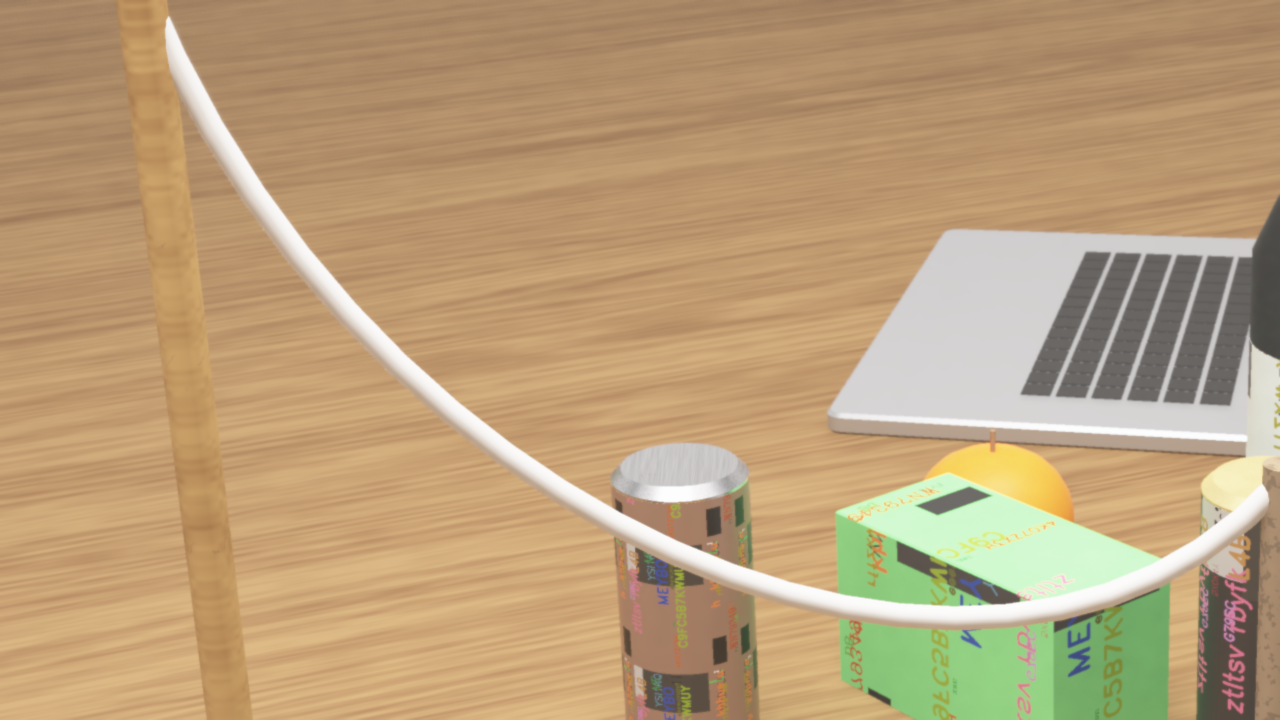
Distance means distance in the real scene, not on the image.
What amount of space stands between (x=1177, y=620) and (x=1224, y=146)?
2.703 feet

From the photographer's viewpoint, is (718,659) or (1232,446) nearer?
(718,659)

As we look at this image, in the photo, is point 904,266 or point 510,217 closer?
point 904,266

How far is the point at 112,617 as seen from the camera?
1159 mm

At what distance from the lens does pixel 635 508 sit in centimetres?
92.4

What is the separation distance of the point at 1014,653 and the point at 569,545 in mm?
312

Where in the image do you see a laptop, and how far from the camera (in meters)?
(1064,345), 1.406 meters

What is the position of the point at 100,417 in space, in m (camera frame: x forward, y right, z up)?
(1.420, -0.310, -0.033)

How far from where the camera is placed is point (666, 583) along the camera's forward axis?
928 millimetres

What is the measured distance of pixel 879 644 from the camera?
1.026m

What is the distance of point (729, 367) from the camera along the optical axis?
4.728ft

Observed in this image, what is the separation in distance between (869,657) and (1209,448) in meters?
0.316

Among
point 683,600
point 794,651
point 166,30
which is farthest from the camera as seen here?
point 794,651

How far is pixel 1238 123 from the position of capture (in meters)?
1.906

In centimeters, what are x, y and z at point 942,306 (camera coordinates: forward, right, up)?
(148.7, 18.2, 3.2)

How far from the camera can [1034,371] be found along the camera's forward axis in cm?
137.1

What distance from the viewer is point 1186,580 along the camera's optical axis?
3.714 ft

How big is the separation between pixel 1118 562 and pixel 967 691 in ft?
0.262
